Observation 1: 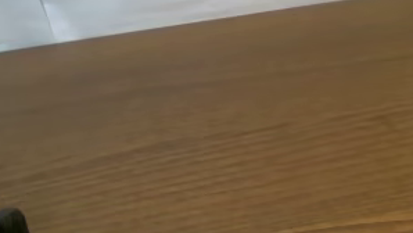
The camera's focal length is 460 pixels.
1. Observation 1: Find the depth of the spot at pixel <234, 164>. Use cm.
Depth: 38.5 cm.
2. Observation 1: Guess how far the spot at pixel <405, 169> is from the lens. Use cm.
It's about 34.6 cm away.
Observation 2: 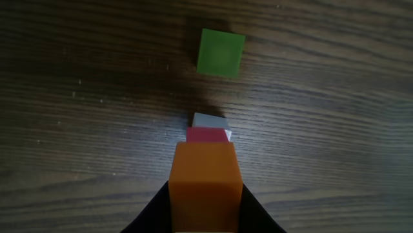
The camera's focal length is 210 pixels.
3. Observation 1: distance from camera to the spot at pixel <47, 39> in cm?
I'd say 65.6 cm.
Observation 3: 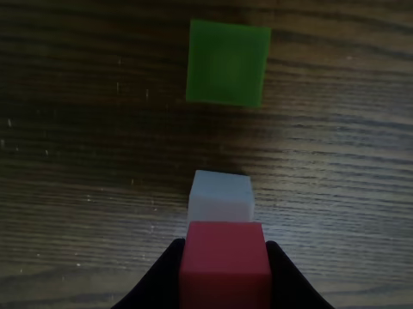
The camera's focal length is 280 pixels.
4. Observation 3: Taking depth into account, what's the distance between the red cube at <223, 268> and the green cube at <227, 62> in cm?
I get 6.3 cm.
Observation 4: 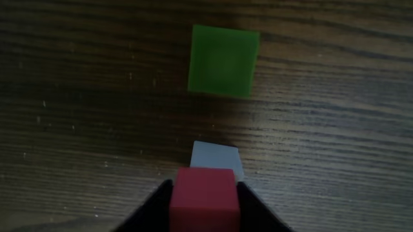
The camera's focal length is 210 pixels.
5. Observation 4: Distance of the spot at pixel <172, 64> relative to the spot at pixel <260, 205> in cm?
Best guess: 7.8 cm.
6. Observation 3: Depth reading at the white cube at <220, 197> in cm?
Maybe 11.0 cm.
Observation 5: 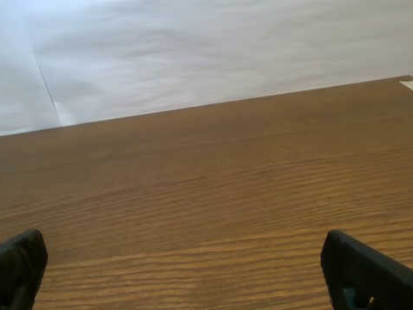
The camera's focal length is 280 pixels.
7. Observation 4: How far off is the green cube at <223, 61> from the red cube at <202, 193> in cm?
The distance is about 5.2 cm.
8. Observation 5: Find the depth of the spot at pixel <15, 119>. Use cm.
The spot at pixel <15, 119> sits about 58.5 cm away.
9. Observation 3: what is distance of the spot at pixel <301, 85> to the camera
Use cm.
Estimated at 11.8 cm.
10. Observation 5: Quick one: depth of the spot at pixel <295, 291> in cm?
Maybe 26.8 cm.
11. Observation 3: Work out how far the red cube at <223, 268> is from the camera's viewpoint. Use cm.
The camera is 7.7 cm from the red cube at <223, 268>.
